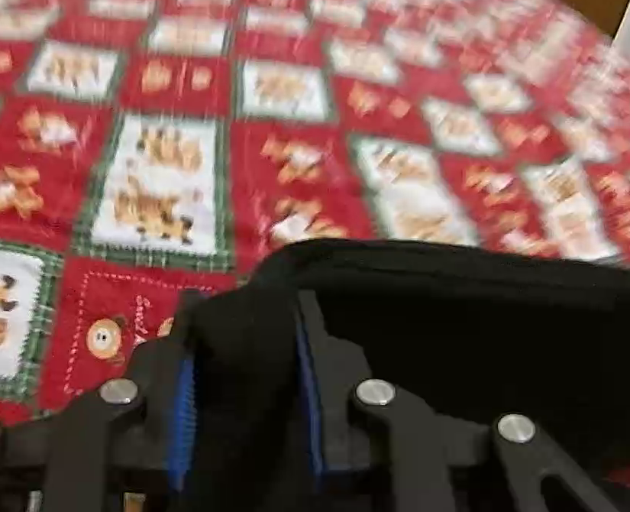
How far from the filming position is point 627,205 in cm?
44.3

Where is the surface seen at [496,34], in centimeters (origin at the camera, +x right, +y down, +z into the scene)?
(35.1, -38.9, 74.8)

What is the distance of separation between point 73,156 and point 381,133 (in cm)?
26.2

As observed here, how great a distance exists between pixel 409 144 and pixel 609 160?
298 millimetres

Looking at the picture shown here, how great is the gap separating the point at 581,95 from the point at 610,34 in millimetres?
2541

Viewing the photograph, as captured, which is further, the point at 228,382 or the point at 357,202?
the point at 357,202

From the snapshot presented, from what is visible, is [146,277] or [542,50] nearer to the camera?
[146,277]

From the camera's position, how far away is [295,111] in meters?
0.39

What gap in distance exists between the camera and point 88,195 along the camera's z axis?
27.2 cm

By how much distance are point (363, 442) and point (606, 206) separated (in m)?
0.48

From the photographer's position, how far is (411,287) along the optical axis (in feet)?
0.39

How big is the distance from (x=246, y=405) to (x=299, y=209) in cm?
22.5

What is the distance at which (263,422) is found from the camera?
0.10m

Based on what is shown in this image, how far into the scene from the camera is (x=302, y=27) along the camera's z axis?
0.53m

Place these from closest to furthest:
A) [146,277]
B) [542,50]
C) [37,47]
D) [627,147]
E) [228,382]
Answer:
1. [228,382]
2. [146,277]
3. [37,47]
4. [627,147]
5. [542,50]

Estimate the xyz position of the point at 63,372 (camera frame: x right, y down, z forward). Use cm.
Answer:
(-11.6, 6.0, 19.5)

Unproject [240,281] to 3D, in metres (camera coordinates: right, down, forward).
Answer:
(-0.042, 0.015, 0.263)

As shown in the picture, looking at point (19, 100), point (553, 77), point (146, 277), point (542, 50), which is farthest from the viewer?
point (542, 50)

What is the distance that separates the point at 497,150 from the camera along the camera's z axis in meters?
0.46

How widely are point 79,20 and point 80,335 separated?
0.39 m

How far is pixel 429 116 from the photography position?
46.2cm

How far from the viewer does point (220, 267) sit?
26.5 cm
